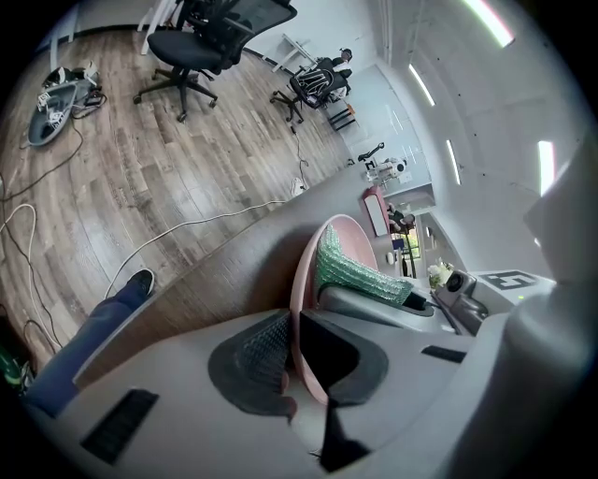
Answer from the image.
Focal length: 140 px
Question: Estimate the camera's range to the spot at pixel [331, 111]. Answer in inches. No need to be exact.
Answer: 133 in

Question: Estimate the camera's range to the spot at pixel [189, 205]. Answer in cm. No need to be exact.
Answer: 68 cm

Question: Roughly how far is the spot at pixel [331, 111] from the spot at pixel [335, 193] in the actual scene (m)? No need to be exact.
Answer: 5.08 m

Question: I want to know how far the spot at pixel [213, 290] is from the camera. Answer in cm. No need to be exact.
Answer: 8 cm

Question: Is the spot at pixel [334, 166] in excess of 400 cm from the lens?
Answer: no

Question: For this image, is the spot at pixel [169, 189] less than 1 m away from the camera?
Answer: yes

